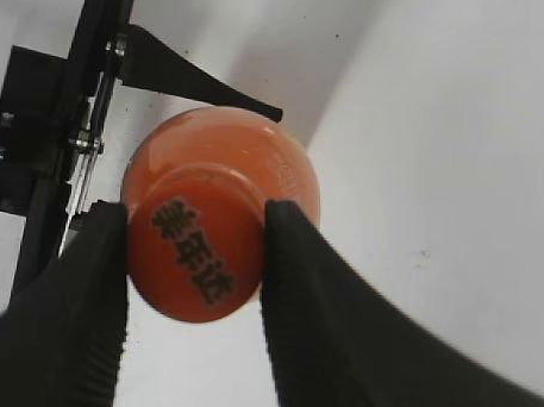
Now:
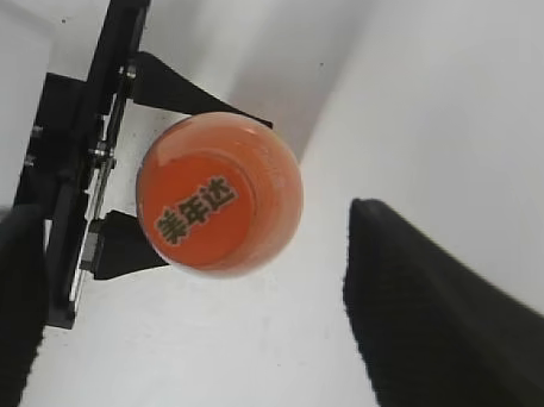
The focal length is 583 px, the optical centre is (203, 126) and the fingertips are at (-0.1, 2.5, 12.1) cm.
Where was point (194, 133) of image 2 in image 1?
[192, 136]
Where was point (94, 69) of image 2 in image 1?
[76, 45]
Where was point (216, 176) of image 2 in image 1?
[217, 203]
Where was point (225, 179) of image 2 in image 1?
[228, 206]
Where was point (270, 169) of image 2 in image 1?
[285, 185]
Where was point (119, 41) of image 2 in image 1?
[106, 12]
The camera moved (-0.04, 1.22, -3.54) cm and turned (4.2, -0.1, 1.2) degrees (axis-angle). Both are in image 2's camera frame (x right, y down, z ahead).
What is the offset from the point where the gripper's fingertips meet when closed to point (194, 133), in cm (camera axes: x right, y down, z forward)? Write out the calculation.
Same point in image 1: (192, 136)
Lens distortion: small
Without the rotation = (192, 136) rotated by (-4.2, 0.1, -1.2) degrees = (194, 179)
Disparity in y = 179 - 133 = 46 px
Pixels from centre = 179 - 126 = 53 px
Depth = (focal length * move down - pixels from centre * move ahead) / disparity = (583 * 1.22 - 53 * (-3.54)) / 46 = (711.26 - (-187.62)) / 46 = 898.88 / 46 = 19.5 cm
Right of the camera = (x - centre x) * depth / focal length = (194 - 203) * 19.5 / 583 = -0.3 cm
Down from the camera = (y - centre y) * depth / focal length = (133 - 126) * 19.5 / 583 = 0.2 cm
Offset = (right, down, depth) - fingertips = (-0.3, 0.2, 19.5) - (-0.1, 2.5, 12.1) = (-0.2, -2.3, 7.4) cm
Between the fingers? no
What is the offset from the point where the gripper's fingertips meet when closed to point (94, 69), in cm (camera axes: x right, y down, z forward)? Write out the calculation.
Same point in image 1: (76, 45)
Lens distortion: small
Without the rotation = (76, 45) rotated by (-4.2, 0.1, -1.2) degrees = (77, 91)
Disparity in y = 91 - 69 = 22 px
Pixels from centre = 91 - 126 = -35 px
Depth = (focal length * move down - pixels from centre * move ahead) / disparity = (583 * 1.22 - (-35) * (-3.54)) / 22 = (711.26 - 123.9) / 22 = 587.36 / 22 = 26.7 cm
Right of the camera = (x - centre x) * depth / focal length = (94 - 203) * 26.7 / 583 = -5.0 cm
Down from the camera = (y - centre y) * depth / focal length = (69 - 126) * 26.7 / 583 = -2.6 cm
Offset = (right, down, depth) - fingertips = (-5.0, -2.6, 26.7) - (-0.1, 2.5, 12.1) = (-4.9, -5.1, 14.6) cm
Between the fingers? no
